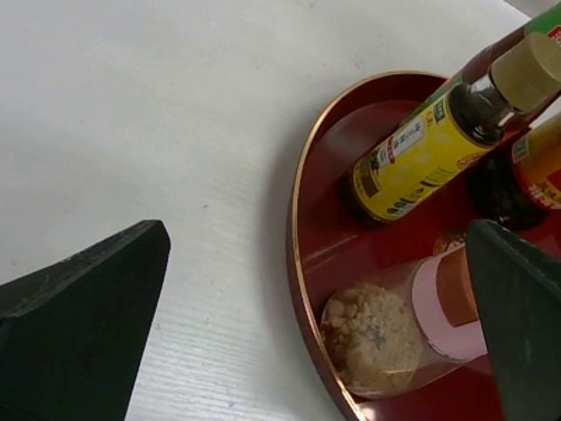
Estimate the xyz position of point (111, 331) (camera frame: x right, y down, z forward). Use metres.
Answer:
(-0.035, 0.025, 0.119)

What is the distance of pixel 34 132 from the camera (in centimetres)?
27.7

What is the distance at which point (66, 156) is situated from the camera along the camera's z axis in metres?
0.279

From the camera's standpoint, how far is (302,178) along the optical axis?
33.4cm

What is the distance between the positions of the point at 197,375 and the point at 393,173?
144 millimetres

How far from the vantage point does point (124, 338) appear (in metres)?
0.125

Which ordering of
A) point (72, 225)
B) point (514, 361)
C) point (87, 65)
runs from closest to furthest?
point (514, 361) → point (72, 225) → point (87, 65)

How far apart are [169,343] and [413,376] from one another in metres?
0.115

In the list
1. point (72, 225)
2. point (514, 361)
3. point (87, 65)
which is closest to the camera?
point (514, 361)

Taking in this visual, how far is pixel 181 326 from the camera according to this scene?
10.65 inches

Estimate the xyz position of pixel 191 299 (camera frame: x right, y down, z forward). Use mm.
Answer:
(-43, 43, 278)

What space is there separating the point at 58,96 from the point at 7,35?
1.65 inches

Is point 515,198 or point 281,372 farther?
point 515,198

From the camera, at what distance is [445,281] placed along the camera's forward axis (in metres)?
0.220

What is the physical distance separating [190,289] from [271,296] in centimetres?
4.4

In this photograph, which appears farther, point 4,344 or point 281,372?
point 281,372

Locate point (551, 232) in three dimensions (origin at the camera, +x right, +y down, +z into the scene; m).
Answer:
(0.222, 0.018, 0.430)

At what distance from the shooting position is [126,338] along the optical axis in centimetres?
12.7

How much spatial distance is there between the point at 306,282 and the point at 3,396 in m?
0.230

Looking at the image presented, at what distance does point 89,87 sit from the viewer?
0.984 ft

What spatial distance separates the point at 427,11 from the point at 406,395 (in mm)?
344

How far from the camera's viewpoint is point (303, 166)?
30.8cm

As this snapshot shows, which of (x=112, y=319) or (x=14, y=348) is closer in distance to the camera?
(x=14, y=348)
